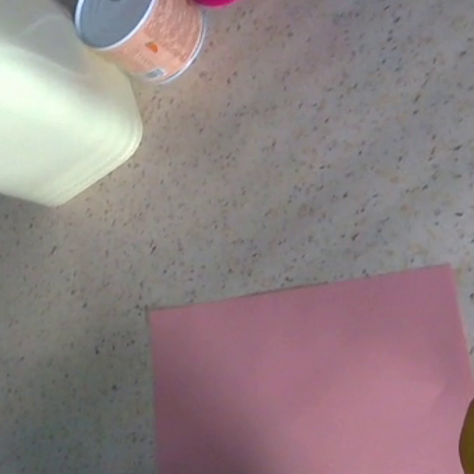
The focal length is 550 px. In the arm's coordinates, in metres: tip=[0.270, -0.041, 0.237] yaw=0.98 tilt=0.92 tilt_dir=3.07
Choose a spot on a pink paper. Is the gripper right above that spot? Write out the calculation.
Pink paper: at (311, 404)
Where the gripper would land: (435, 402)
Error right in the picture ≈ -0.066 m
Error up in the picture ≈ -0.001 m
Picture right, in the arm's axes = (cos(yaw), sin(yaw)) = (cos(0.98), sin(0.98)) = (0.557, 0.830)
Picture up, in the arm's axes = (-sin(yaw), cos(yaw)) = (-0.830, 0.557)
Move = error right · picture right + error up · picture up = -0.066 · (0.557, 0.830) + (-0.001) · (-0.830, 0.557) = (-0.036, -0.055) m
Goal = tip + move = (0.270, -0.041) + (-0.036, -0.055) = (0.234, -0.096) m
Length of the move = √((-0.036)² + (-0.055)²) = 0.066 m
Lined up (within 0.02 m)? 0.066 ≥ 0.02, so no
